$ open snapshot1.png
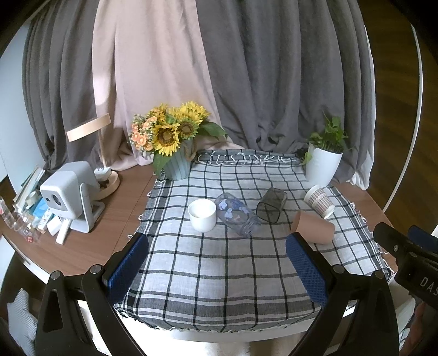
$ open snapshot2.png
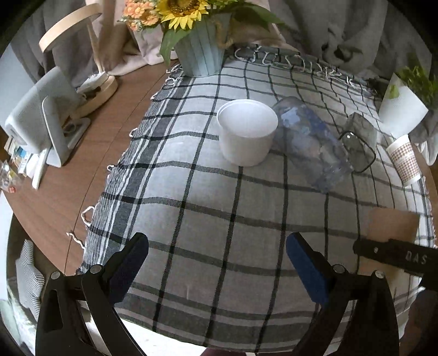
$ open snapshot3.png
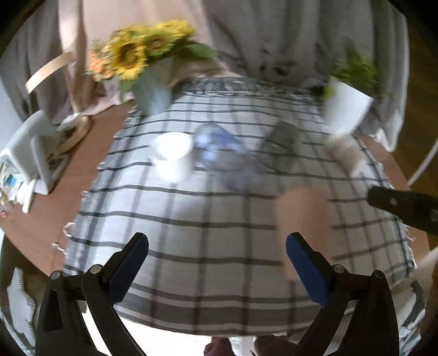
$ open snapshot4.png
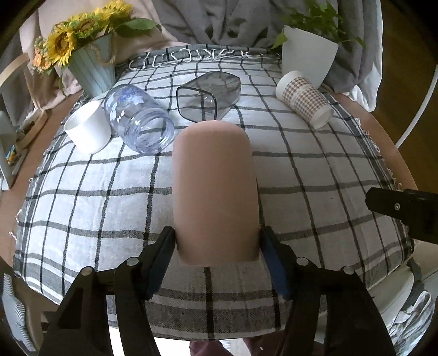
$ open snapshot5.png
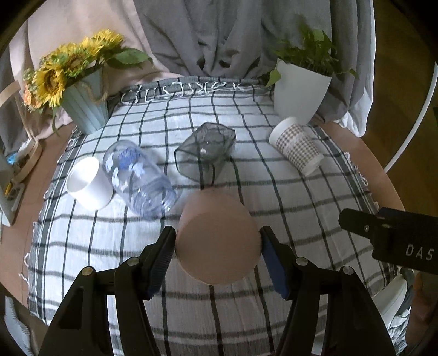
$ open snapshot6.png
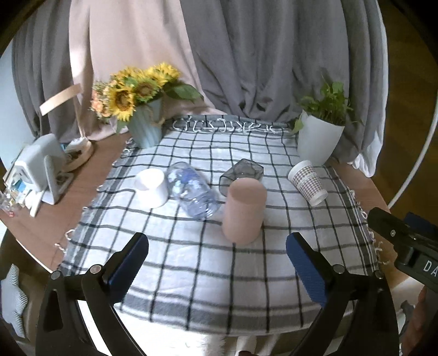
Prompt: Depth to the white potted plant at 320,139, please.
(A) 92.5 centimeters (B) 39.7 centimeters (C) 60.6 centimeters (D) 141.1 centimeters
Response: B

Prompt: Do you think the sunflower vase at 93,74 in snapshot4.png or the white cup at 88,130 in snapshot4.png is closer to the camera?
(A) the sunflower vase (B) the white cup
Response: B

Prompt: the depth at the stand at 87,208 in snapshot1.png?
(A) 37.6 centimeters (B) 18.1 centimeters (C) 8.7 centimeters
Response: A

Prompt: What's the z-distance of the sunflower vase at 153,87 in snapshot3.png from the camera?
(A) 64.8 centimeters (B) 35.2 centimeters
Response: B

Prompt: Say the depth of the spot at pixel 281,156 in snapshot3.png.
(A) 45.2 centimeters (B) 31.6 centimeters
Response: B

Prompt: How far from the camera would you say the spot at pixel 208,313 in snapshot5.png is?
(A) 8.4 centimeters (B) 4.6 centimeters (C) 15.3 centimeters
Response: C

